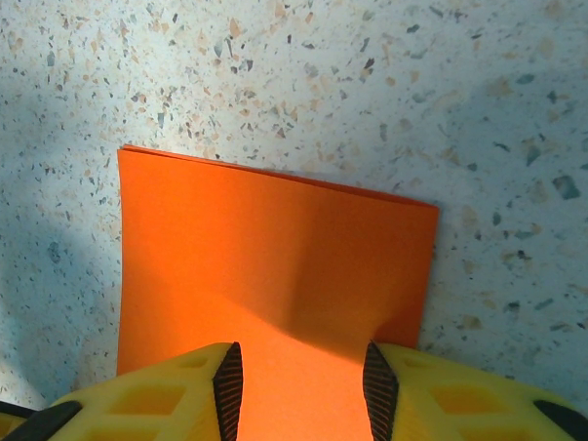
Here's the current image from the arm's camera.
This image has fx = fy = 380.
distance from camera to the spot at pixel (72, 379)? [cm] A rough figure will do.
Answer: Maybe 16 centimeters.
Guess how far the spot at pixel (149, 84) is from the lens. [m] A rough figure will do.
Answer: The camera is 0.11 meters from the spot at pixel (149, 84).
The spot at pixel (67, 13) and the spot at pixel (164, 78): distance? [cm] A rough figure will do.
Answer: It's about 5 centimeters.
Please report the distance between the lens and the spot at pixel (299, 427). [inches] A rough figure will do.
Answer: Looks like 4 inches.
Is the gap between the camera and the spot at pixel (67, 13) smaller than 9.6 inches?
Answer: yes
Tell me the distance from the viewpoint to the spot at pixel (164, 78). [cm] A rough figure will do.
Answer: 11 centimeters or so.
